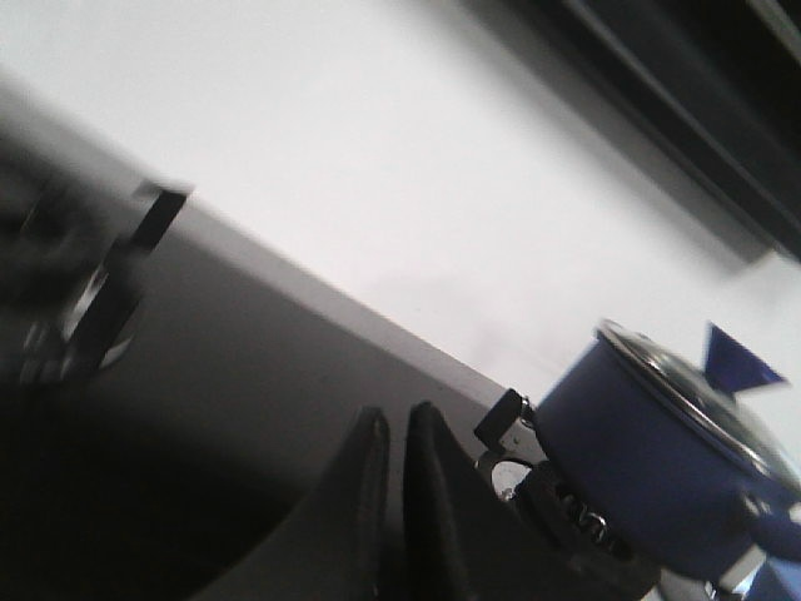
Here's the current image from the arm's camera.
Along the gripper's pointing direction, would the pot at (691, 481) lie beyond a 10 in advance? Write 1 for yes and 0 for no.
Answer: 0
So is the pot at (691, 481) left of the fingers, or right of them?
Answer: Right
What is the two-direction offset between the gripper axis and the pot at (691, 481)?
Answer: 6.6 in right, 6.3 in down
